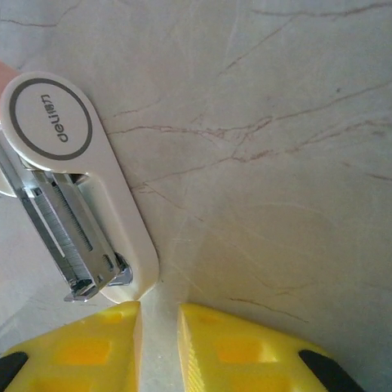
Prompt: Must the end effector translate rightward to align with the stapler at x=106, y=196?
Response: No

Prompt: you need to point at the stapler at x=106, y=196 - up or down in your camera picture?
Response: The answer is up.

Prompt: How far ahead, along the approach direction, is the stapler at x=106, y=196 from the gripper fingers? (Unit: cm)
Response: 0.7 cm along the approach axis.

